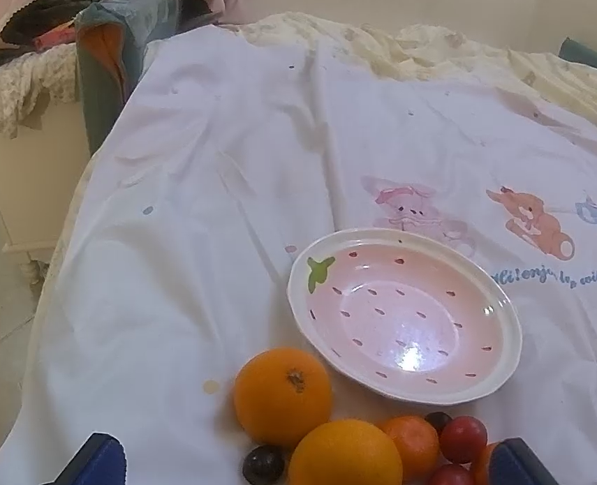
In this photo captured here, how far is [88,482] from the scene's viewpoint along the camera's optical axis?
7.7 centimetres

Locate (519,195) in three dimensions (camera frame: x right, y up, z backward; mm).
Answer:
(302, 76, -540)

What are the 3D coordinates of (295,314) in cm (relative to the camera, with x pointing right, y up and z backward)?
(-0.3, -5.1, -30.5)

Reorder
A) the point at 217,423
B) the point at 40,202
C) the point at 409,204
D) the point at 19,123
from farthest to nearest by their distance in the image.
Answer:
the point at 40,202 > the point at 19,123 > the point at 409,204 > the point at 217,423

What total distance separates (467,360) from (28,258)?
1022mm

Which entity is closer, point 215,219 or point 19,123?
point 215,219

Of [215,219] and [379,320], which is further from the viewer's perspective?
[215,219]

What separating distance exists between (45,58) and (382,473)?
81.9 centimetres

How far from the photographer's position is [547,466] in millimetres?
235

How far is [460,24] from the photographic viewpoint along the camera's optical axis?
5.212ft

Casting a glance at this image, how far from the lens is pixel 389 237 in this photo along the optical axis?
1.357ft

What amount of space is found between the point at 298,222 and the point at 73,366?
0.816 feet

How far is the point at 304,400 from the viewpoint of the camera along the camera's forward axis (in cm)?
23.1

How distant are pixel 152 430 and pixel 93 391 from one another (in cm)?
5.3

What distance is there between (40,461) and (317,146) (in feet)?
1.510

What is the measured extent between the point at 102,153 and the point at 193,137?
11.4 cm

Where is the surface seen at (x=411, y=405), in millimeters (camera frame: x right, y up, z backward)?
(79, -111, -275)

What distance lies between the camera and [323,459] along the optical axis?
0.199 metres

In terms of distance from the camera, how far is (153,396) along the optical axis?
241mm

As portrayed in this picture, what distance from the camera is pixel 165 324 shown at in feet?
0.949

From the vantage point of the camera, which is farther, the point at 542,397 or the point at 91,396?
the point at 542,397

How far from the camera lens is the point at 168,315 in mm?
295

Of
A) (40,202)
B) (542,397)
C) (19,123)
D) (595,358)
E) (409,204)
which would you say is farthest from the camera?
(40,202)
